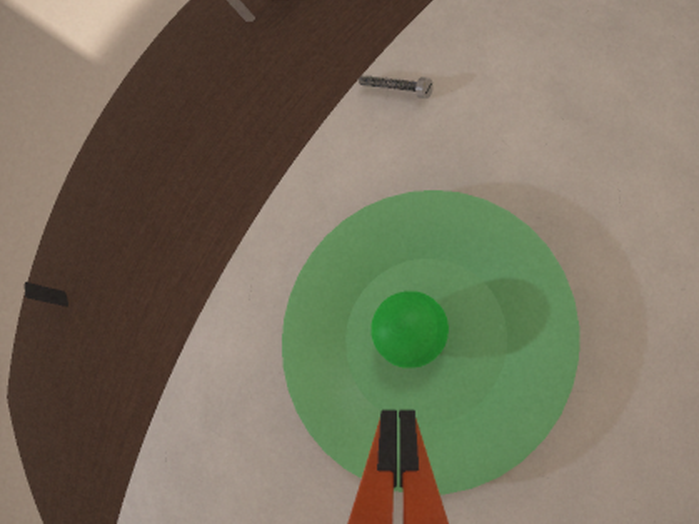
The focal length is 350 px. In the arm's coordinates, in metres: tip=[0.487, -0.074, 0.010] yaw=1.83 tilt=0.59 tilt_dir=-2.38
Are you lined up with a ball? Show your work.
Ball: at (409, 329)
Going straight down, the gripper lands at: (437, 399)
Error right in the image: about -0.005 m
Error up in the image: about 0.033 m
Image right, in the arm's axes = (cos(yaw), sin(yaw)) = (cos(1.83), sin(1.83)) = (-0.256, 0.967)
Image up, in the arm's axes = (-sin(yaw), cos(yaw)) = (-0.967, -0.256)
Move = error right * image right + error up * image up = -0.005 * (-0.256, 0.967) + 0.033 * (-0.967, -0.256) = (-0.031, -0.013) m
Target = tip + move = (0.487, -0.074) + (-0.031, -0.013) = (0.456, -0.087) m
Distance to move = sqrt((-0.031)^2 + (-0.013)^2) = 0.034 m
Lined up (within 0.02 m)? 0.034 >= 0.02, so no
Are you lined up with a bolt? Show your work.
Bolt: at (401, 85)
Going straight down, the gripper lands at: (437, 399)
Error right in the image: about -0.015 m
Error up in the image: about 0.200 m
Image right, in the arm's axes = (cos(yaw), sin(yaw)) = (cos(1.83), sin(1.83)) = (-0.256, 0.967)
Image up, in the arm's axes = (-sin(yaw), cos(yaw)) = (-0.967, -0.256)
Move = error right * image right + error up * image up = -0.015 * (-0.256, 0.967) + 0.200 * (-0.967, -0.256) = (-0.190, -0.066) m
Target = tip + move = (0.487, -0.074) + (-0.190, -0.066) = (0.297, -0.140) m
Distance to move = sqrt((-0.190)^2 + (-0.066)^2) = 0.201 m
Lined up (within 0.02 m)? 0.201 >= 0.02, so no
